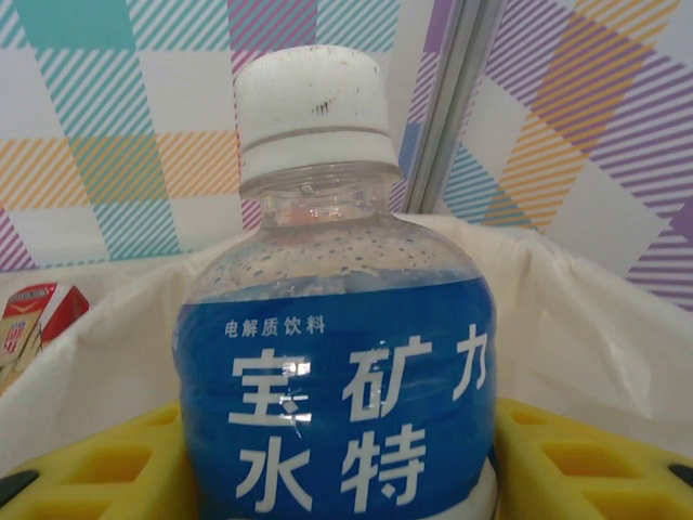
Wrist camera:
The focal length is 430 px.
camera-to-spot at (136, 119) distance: 44.8 centimeters
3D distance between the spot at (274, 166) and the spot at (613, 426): 18.0 centimeters
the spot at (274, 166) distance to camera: 7.7 centimeters
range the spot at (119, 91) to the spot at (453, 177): 39.9 centimeters
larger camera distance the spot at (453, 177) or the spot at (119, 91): the spot at (453, 177)
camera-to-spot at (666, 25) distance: 28.5 centimeters
